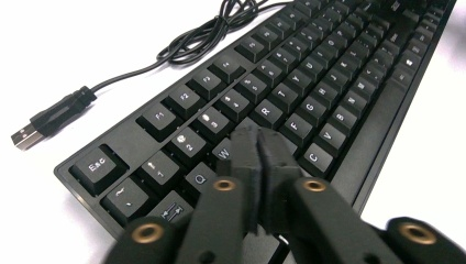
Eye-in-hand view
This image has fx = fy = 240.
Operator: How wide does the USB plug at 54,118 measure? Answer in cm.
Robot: 1.2 cm
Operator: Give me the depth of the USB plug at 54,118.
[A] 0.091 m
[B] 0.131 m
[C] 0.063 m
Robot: [B] 0.131 m
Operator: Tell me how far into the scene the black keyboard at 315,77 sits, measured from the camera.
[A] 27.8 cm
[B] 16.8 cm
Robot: [B] 16.8 cm
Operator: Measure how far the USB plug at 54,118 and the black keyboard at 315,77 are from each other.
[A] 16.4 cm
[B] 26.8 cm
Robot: [A] 16.4 cm
